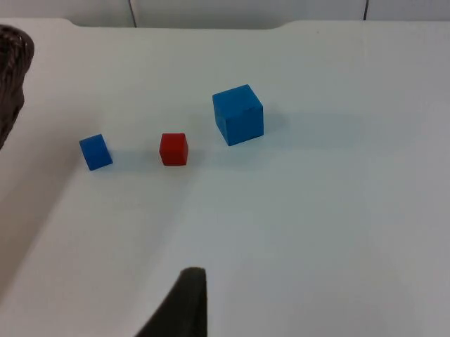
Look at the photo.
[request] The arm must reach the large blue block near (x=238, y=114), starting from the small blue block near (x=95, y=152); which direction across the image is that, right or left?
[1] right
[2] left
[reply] [1] right
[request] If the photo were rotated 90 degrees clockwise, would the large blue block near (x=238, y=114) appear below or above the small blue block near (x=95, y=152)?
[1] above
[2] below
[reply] [2] below
